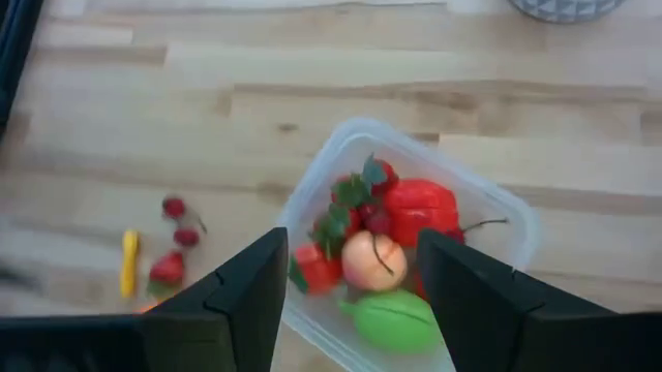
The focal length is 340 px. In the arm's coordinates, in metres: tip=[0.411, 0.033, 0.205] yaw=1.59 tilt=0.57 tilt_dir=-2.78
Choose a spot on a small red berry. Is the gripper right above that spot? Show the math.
Small red berry: pixel (184, 237)
Where the gripper would land: (387, 243)
Gap right in the picture ≈ -0.201 m
Gap up in the picture ≈ 0.007 m
Picture right, in the arm's axes = (cos(yaw), sin(yaw)) = (cos(1.59), sin(1.59)) = (-0.019, 1.000)
Picture up, in the arm's axes = (-sin(yaw), cos(yaw)) = (-1.000, -0.019)
Move = gap right * picture right + gap up * picture up = -0.201 * (-0.019, 1.000) + 0.007 * (-1.000, -0.019) = (-0.003, -0.201) m
Target = tip + move = (0.411, 0.033) + (-0.003, -0.201) = (0.408, -0.168) m
Length of the move = sqrt((-0.003)^2 + (-0.201)^2) = 0.201 m
Lined up (within 0.02 m)? 0.201 >= 0.02, so no
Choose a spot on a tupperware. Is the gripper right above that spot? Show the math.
Tupperware: pixel (362, 137)
Where the gripper would land: (387, 243)
Gap right in the picture ≈ -0.024 m
Gap up in the picture ≈ 0.105 m
Picture right, in the arm's axes = (cos(yaw), sin(yaw)) = (cos(1.59), sin(1.59)) = (-0.019, 1.000)
Picture up, in the arm's axes = (-sin(yaw), cos(yaw)) = (-1.000, -0.019)
Move = gap right * picture right + gap up * picture up = -0.024 * (-0.019, 1.000) + 0.105 * (-1.000, -0.019) = (-0.105, -0.026) m
Target = tip + move = (0.411, 0.033) + (-0.105, -0.026) = (0.306, 0.007) m
Length of the move = sqrt((-0.105)^2 + (-0.026)^2) = 0.108 m
Lined up (within 0.02 m)? 0.108 >= 0.02, so no
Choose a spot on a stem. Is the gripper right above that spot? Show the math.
Stem: pixel (504, 220)
Where the gripper would land: (387, 243)
Gap right in the picture ≈ 0.101 m
Gap up in the picture ≈ 0.020 m
Picture right, in the arm's axes = (cos(yaw), sin(yaw)) = (cos(1.59), sin(1.59)) = (-0.019, 1.000)
Picture up, in the arm's axes = (-sin(yaw), cos(yaw)) = (-1.000, -0.019)
Move = gap right * picture right + gap up * picture up = 0.101 * (-0.019, 1.000) + 0.020 * (-1.000, -0.019) = (-0.022, 0.101) m
Target = tip + move = (0.411, 0.033) + (-0.022, 0.101) = (0.389, 0.134) m
Length of the move = sqrt((-0.022)^2 + 0.101^2) = 0.103 m
Lined up (within 0.02 m)? 0.103 >= 0.02, so no
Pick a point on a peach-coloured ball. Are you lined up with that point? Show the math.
Peach-coloured ball: pixel (366, 274)
Where the gripper would land: (387, 243)
Gap right in the picture ≈ -0.017 m
Gap up in the picture ≈ -0.024 m
Picture right, in the arm's axes = (cos(yaw), sin(yaw)) = (cos(1.59), sin(1.59)) = (-0.019, 1.000)
Picture up, in the arm's axes = (-sin(yaw), cos(yaw)) = (-1.000, -0.019)
Move = gap right * picture right + gap up * picture up = -0.017 * (-0.019, 1.000) + (-0.024) * (-1.000, -0.019) = (0.024, -0.017) m
Target = tip + move = (0.411, 0.033) + (0.024, -0.017) = (0.435, 0.016) m
Length of the move = sqrt(0.024^2 + (-0.017)^2) = 0.029 m
Lined up (within 0.02 m)? 0.029 >= 0.02, so no
